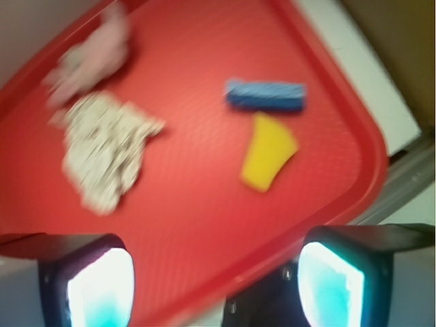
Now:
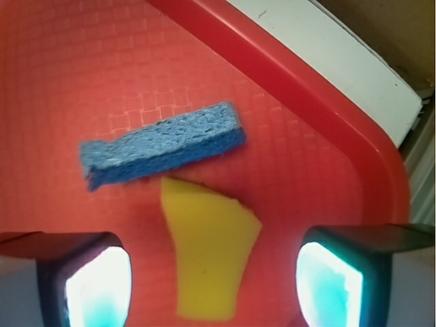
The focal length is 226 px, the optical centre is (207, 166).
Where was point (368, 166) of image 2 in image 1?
[367, 151]
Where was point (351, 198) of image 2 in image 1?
[351, 168]
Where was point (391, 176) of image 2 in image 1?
[378, 159]
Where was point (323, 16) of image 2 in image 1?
[372, 62]
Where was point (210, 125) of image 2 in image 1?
[290, 92]
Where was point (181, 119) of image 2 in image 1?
[279, 85]
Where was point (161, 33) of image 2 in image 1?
[280, 40]
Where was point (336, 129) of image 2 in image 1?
[356, 123]
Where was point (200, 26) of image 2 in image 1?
[303, 44]
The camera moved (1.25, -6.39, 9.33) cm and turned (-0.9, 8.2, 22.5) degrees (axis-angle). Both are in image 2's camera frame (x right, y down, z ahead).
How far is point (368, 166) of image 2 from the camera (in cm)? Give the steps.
Match in image 1: (367, 151)
Lens distortion: too large to triangulate
Estimated depth ≈ 11.3 cm
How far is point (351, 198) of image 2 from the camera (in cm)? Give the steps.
Match in image 1: (351, 168)
Lens distortion: too large to triangulate
Estimated depth ≈ 12.1 cm
